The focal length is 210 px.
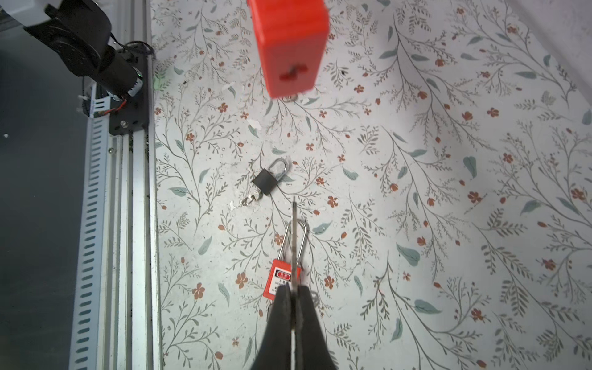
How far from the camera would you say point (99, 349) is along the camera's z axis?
0.283 meters

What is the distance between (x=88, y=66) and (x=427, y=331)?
1.961ft

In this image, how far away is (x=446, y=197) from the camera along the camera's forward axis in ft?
0.986

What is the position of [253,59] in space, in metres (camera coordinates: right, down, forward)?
(-0.081, -0.224, 0.413)

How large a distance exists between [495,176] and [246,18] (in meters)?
0.532

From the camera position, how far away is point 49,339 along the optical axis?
29.5 centimetres

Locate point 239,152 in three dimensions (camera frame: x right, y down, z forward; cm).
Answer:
(-9.4, -4.2, 35.4)

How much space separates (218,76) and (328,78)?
0.216m

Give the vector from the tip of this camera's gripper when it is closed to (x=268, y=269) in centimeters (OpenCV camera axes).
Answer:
(-3.5, 6.9, 20.0)

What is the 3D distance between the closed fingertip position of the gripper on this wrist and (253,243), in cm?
22.5

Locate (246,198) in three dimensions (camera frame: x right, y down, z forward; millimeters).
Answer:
(-75, 28, 326)

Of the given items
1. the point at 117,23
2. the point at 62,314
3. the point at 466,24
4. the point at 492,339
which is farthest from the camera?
the point at 117,23

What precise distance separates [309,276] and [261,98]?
11.54 inches

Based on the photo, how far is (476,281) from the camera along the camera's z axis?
10.50 inches

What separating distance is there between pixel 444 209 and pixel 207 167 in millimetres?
371

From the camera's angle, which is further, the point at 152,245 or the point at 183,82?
the point at 183,82

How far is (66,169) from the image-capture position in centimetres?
37.7

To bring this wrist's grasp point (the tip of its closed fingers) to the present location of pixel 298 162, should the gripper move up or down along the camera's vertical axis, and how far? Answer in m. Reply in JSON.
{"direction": "up", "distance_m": 0.076}

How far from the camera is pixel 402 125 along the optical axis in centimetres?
34.0

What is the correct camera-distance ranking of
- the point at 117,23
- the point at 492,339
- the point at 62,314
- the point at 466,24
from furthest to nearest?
the point at 117,23
the point at 466,24
the point at 62,314
the point at 492,339

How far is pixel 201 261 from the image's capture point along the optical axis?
1.007ft

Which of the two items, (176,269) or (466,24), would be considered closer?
(176,269)

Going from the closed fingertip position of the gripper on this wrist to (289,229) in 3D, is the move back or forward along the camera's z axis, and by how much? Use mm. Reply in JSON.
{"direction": "forward", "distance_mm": 214}

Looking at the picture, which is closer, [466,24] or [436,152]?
[436,152]

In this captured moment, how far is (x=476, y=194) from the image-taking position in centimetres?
29.8

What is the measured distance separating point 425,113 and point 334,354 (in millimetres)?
359

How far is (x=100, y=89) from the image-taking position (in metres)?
0.430
